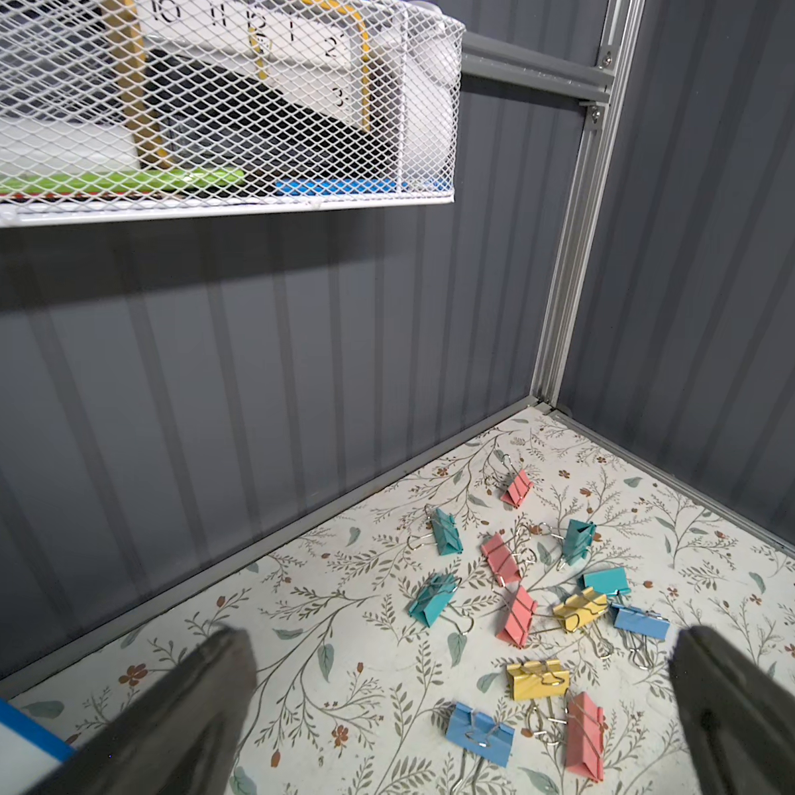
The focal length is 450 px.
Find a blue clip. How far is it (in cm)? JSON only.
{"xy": [477, 733], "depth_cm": 34.9}
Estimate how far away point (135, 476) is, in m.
0.391
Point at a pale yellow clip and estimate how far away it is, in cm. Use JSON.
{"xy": [538, 680], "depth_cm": 38.4}
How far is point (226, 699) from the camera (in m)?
0.086
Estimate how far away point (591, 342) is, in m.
0.760
